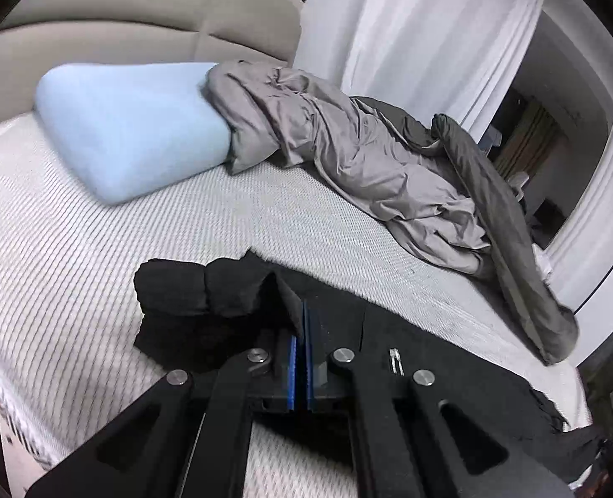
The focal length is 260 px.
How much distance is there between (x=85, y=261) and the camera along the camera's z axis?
237 millimetres

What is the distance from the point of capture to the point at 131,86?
379 mm

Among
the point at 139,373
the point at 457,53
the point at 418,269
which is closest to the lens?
the point at 139,373

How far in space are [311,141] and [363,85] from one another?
1612 millimetres

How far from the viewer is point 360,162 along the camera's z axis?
2.356 ft

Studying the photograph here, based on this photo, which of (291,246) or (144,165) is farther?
(291,246)

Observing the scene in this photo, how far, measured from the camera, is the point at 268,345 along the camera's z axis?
90 millimetres

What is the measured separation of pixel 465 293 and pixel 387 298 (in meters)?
0.392

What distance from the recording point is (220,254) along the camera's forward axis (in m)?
0.379

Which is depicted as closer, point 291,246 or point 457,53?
point 291,246

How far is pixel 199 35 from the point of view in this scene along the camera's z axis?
71.6cm

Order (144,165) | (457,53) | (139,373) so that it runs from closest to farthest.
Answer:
(139,373)
(144,165)
(457,53)

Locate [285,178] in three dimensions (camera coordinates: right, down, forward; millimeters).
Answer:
(-56, -191, 680)

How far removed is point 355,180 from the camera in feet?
2.323

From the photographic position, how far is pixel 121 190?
12.33 inches

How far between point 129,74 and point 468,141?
1.170 metres

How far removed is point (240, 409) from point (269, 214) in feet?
1.602

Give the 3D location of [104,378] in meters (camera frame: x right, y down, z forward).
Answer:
(-0.194, 0.128, 0.170)

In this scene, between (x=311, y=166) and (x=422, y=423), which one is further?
(x=311, y=166)

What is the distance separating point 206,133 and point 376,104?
84.5cm

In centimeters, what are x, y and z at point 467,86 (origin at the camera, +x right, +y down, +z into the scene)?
(132.7, -131.6, 150.5)

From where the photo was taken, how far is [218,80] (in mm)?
524

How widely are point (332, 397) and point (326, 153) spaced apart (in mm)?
725
